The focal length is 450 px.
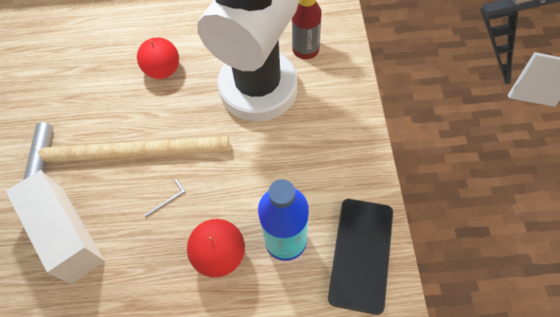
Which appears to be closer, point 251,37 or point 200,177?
point 251,37

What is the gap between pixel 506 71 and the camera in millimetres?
490

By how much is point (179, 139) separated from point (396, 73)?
4.101 feet

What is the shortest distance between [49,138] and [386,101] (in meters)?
1.258

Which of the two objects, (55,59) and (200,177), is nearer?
(200,177)

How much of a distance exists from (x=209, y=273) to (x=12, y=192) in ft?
1.009

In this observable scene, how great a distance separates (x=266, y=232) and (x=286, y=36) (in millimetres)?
433

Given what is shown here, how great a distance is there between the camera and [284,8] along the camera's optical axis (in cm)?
61.9

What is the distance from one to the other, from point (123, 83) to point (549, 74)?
661 millimetres

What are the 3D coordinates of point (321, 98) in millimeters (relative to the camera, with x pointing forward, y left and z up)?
(782, -72, 105)

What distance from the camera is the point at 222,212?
691mm

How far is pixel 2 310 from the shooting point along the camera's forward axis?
635mm

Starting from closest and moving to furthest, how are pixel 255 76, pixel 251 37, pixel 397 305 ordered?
pixel 251 37 < pixel 397 305 < pixel 255 76

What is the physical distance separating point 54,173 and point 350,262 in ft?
1.617

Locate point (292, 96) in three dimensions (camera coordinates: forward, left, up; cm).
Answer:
(75.5, -2.1, 10.4)

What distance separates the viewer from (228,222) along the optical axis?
0.624 meters

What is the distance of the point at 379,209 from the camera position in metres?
0.676

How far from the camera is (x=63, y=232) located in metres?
0.610

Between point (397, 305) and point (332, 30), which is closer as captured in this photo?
point (397, 305)

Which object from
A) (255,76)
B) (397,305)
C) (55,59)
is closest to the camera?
(397,305)

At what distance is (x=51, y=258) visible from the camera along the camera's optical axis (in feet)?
1.947

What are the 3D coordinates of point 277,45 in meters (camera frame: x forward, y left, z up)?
(0.676, 0.004, 0.169)

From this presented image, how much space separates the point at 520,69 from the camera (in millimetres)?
1756
